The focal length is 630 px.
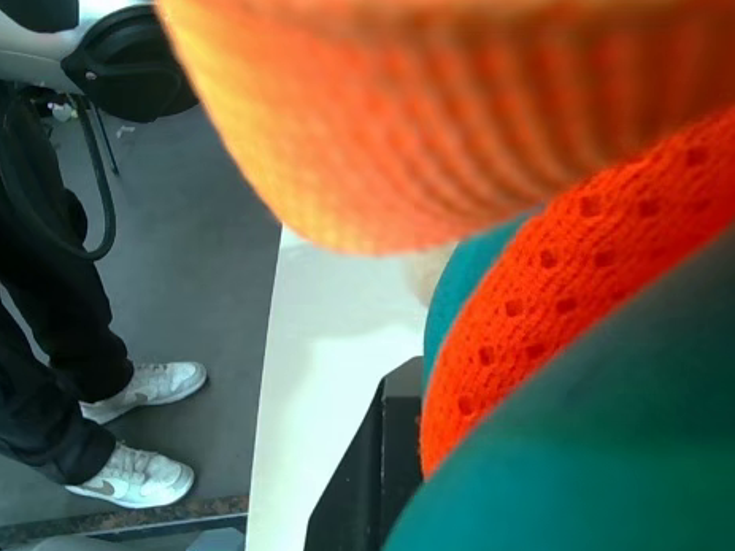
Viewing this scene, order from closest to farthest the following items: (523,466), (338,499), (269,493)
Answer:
(523,466) → (338,499) → (269,493)

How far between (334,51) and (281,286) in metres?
0.278

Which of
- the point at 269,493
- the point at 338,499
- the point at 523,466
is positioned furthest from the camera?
the point at 269,493

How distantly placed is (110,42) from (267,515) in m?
0.203

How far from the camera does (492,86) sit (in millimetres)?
67

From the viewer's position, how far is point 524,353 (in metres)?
0.066

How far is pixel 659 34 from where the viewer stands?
6.8 centimetres

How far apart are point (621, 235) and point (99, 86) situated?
0.844 ft

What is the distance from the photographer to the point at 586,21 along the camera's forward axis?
0.232ft

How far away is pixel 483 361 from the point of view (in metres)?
0.068

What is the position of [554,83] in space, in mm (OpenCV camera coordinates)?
(21, -22, 70)

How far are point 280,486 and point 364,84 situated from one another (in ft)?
0.712

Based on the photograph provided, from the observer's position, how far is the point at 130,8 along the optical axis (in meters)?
0.258

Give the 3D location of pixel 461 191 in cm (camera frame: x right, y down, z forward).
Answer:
(1.1, -1.0, 7.2)

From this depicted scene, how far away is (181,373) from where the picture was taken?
47.49 inches

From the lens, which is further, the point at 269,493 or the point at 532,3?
the point at 269,493

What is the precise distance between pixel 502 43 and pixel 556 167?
1.6 cm

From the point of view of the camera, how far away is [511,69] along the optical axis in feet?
0.230

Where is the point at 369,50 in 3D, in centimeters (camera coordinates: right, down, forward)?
(0.0, -3.2, 9.1)

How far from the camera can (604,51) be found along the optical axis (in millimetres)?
70

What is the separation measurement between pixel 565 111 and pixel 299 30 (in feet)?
0.153

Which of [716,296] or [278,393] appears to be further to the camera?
[278,393]
